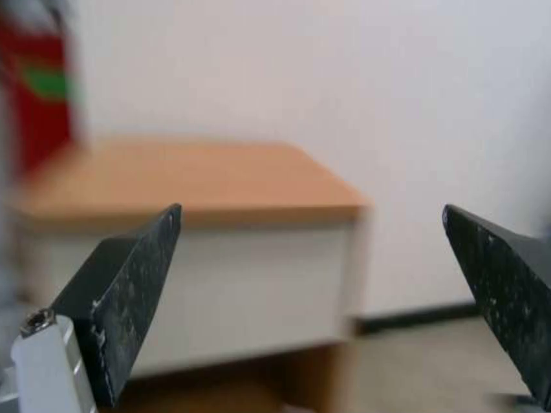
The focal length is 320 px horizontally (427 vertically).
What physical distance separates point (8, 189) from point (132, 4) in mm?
544

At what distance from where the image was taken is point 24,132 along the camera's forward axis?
0.700 metres

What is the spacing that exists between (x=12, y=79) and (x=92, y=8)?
10.33 inches

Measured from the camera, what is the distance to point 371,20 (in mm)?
712

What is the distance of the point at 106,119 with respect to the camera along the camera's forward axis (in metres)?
0.611

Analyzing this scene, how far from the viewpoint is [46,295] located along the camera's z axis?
0.330m

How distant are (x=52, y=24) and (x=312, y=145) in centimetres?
58.7

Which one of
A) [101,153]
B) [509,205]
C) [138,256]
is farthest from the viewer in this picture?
[509,205]

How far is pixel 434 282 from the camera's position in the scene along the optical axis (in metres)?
0.995

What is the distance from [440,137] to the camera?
85.0 centimetres

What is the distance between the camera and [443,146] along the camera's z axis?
2.827ft

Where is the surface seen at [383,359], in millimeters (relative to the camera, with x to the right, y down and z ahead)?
(298, 317, 867)

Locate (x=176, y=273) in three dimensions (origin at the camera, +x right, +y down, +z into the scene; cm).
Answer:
(-11.4, 5.8, 36.5)

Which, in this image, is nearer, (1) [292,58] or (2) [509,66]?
(1) [292,58]

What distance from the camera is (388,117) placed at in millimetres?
789

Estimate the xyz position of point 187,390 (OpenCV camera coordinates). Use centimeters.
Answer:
(-17.7, 27.7, 63.7)

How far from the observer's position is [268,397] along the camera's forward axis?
0.641 metres

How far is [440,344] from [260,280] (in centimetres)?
78.5

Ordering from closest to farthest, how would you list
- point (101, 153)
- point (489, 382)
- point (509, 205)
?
point (101, 153) → point (489, 382) → point (509, 205)

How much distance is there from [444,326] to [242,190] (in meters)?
0.914

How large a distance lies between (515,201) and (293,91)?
816 mm

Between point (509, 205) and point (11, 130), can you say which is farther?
point (509, 205)

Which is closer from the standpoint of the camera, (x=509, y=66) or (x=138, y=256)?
(x=138, y=256)
